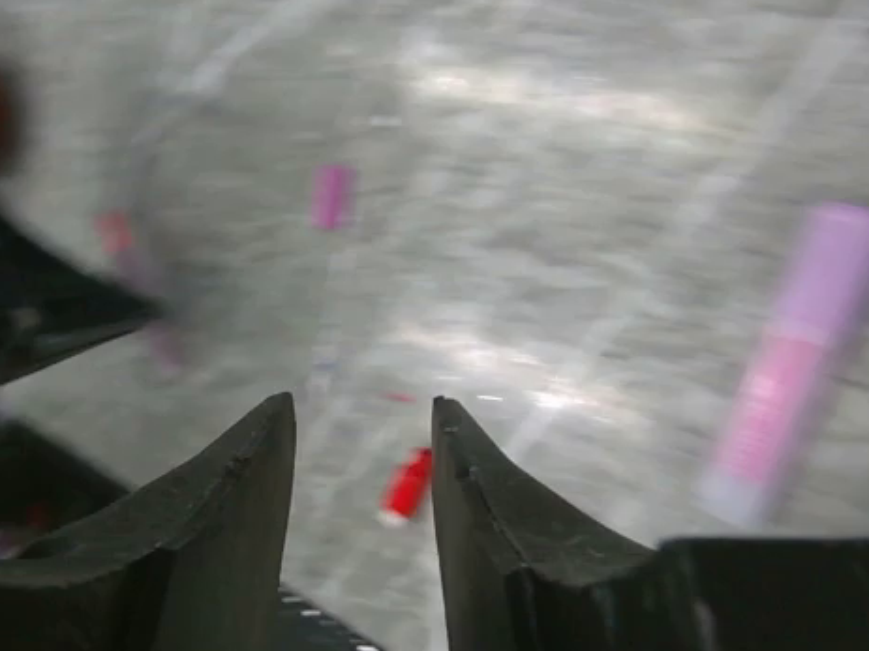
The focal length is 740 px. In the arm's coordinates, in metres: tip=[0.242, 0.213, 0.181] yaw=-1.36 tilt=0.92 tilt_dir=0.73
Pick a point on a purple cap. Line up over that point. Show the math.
Purple cap: pixel (849, 241)
Going straight down, the gripper lands at: (615, 328)
Gap right in the image ~ 0.078 m
Gap up in the image ~ 0.036 m
Image right, in the arm's axes = (cos(yaw), sin(yaw)) = (cos(-1.36), sin(-1.36)) = (0.209, -0.978)
Image up, in the arm's axes = (-sin(yaw), cos(yaw)) = (0.978, 0.209)
Move = gap right * image right + gap up * image up = 0.078 * (0.209, -0.978) + 0.036 * (0.978, 0.209) = (0.052, -0.069) m
New position = tip + move = (0.242, 0.213) + (0.052, -0.069) = (0.294, 0.144) m
Length of the move = sqrt(0.052**2 + (-0.069)**2) = 0.086 m
Lined up before moving (within 0.02 m)? 0.086 >= 0.02, so no
